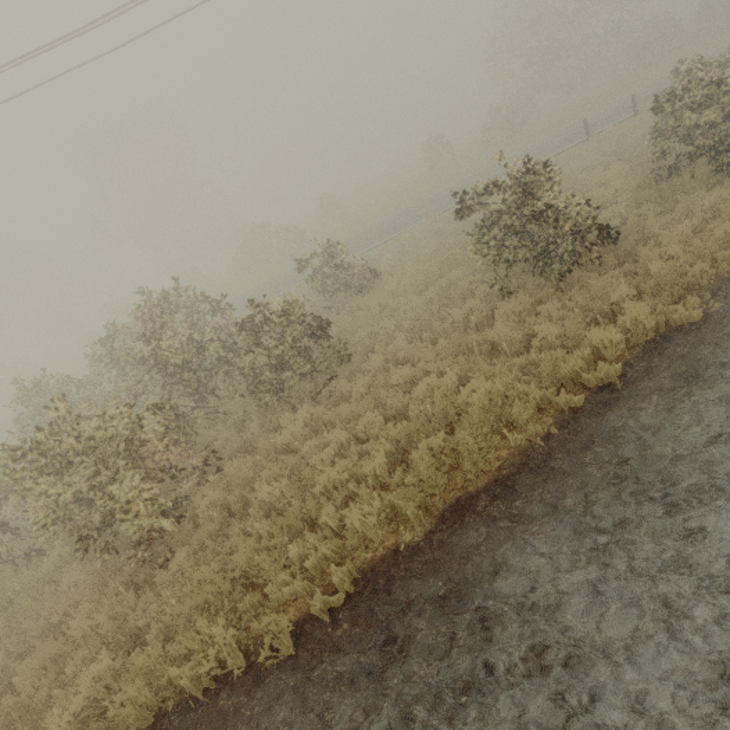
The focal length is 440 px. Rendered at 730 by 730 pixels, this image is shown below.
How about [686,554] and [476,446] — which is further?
[476,446]

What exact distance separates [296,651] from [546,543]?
3.17 m

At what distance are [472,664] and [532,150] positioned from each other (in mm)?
27704

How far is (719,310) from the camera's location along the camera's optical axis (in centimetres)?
685

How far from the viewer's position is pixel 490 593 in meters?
4.70

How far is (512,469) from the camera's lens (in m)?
6.00

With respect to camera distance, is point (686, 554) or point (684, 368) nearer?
point (686, 554)

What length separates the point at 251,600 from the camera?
585 cm

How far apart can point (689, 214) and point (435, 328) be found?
5804 mm

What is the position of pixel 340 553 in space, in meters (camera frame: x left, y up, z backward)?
(0.32, -2.60, -6.07)

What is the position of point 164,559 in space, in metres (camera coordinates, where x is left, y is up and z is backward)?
(3.38, -3.31, -7.56)

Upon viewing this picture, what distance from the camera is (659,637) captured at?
3686 millimetres

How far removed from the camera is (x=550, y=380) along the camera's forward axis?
685 centimetres

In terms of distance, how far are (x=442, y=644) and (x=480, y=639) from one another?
1.35 ft

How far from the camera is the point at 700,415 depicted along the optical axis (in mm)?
5381

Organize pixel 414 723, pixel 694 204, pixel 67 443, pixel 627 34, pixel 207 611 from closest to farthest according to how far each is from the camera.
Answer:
pixel 414 723
pixel 207 611
pixel 67 443
pixel 694 204
pixel 627 34

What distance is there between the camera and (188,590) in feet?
20.5

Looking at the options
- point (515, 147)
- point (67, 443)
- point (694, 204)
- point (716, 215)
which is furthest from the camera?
point (515, 147)

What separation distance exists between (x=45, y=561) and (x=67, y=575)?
1166 mm

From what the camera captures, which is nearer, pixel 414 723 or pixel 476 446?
pixel 414 723

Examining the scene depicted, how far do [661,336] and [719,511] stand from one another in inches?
136

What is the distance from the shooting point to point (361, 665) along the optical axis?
4677 mm
